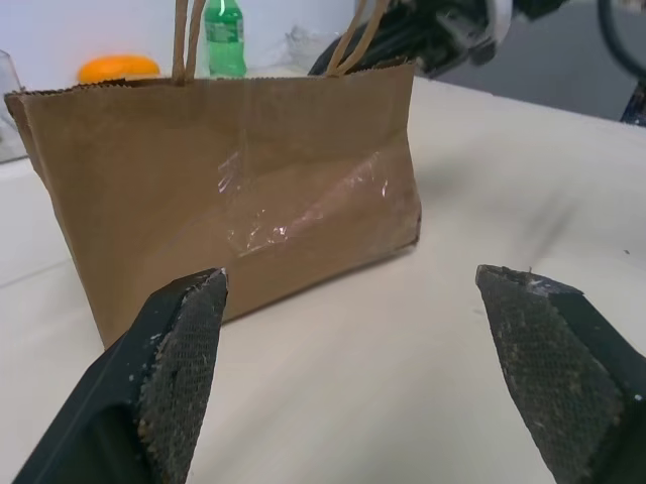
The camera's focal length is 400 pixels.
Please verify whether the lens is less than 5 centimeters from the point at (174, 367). no
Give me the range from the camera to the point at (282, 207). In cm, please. Approximately 23.3 centimeters.
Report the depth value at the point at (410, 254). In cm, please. Maybe 28.6 centimeters.
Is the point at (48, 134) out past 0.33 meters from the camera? no
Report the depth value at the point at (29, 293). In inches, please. That's 9.3 inches.
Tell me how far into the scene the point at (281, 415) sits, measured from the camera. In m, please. Looks like 0.181 meters.
